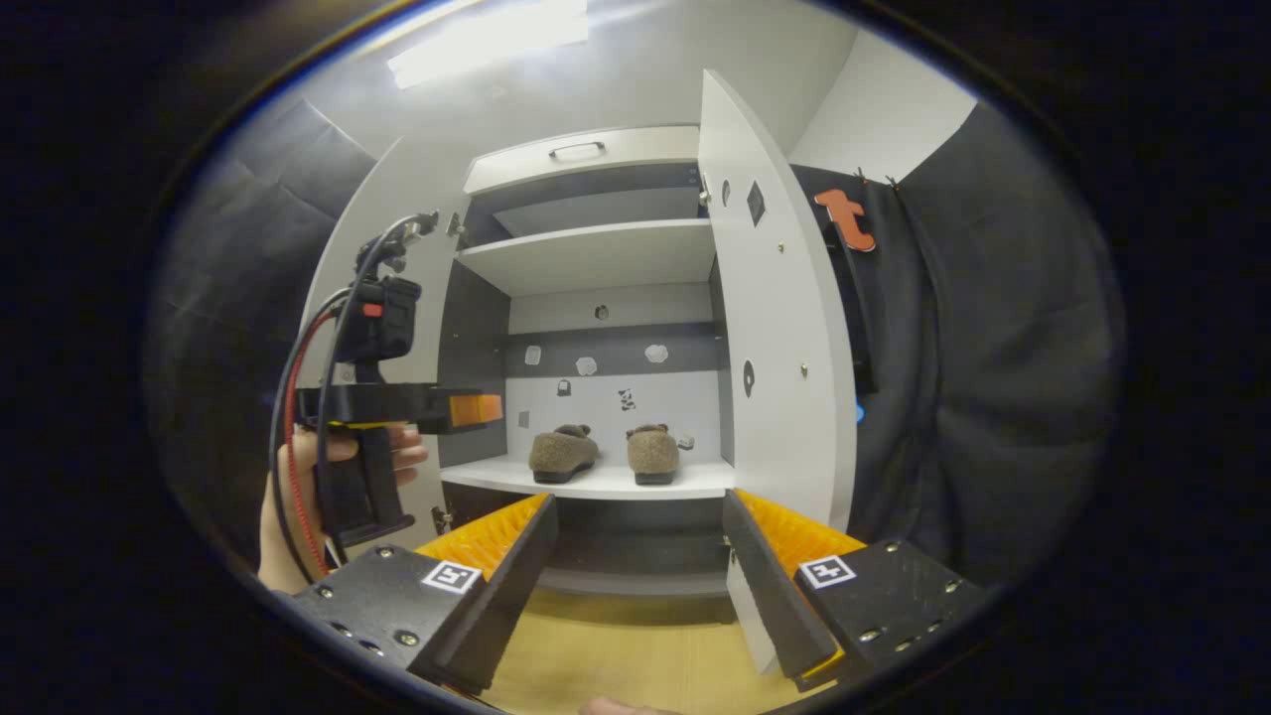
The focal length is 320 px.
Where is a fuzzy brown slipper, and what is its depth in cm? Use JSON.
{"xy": [650, 445], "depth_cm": 43.8}
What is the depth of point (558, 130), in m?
1.18
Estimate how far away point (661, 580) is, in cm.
39.3
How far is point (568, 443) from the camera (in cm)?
48.7
